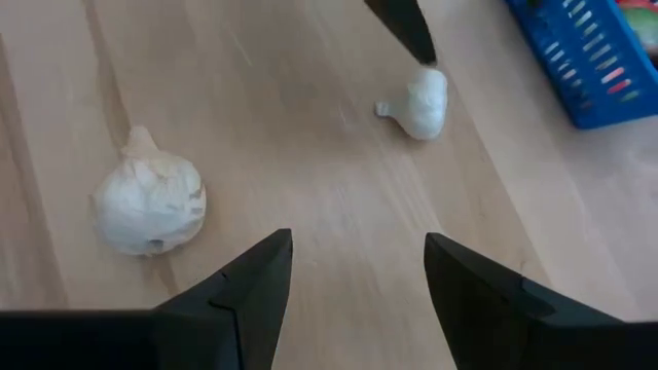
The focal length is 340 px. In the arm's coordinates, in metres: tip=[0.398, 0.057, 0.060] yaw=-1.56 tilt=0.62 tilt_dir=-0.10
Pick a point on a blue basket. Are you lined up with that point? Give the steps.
Blue basket: at (592, 57)
Where the gripper would land if lowered straight down: (340, 254)
Gap right in the image: about 0.138 m
Gap up in the image: about 0.108 m
Image right, in the arm's axes = (cos(yaw), sin(yaw)) = (cos(-1.56), sin(-1.56)) = (0.011, -1.000)
Image up, in the arm's axes = (-sin(yaw), cos(yaw)) = (1.000, 0.011)
Move = gap right * image right + gap up * image up = 0.138 * (0.011, -1.000) + 0.108 * (1.000, 0.011) = (0.110, -0.137) m
Target = tip + move = (0.398, 0.057) + (0.110, -0.137) = (0.508, -0.080) m
Distance to move = sqrt(0.110^2 + (-0.137)^2) = 0.176 m
Lined up (within 0.02 m)? 0.176 >= 0.02, so no
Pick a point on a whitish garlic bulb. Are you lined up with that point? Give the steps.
Whitish garlic bulb: at (149, 196)
Where the gripper would land if lowered straight down: (340, 254)
Gap right in the image: about -0.079 m
Gap up in the image: about 0.019 m
Image right, in the arm's axes = (cos(yaw), sin(yaw)) = (cos(-1.56), sin(-1.56)) = (0.011, -1.000)
Image up, in the arm's axes = (-sin(yaw), cos(yaw)) = (1.000, 0.011)
Move = gap right * image right + gap up * image up = -0.079 * (0.011, -1.000) + 0.019 * (1.000, 0.011) = (0.018, 0.079) m
Target = tip + move = (0.398, 0.057) + (0.018, 0.079) = (0.416, 0.136) m
Distance to move = sqrt(0.018^2 + 0.079^2) = 0.081 m
Lined up (within 0.02 m)? 0.081 >= 0.02, so no
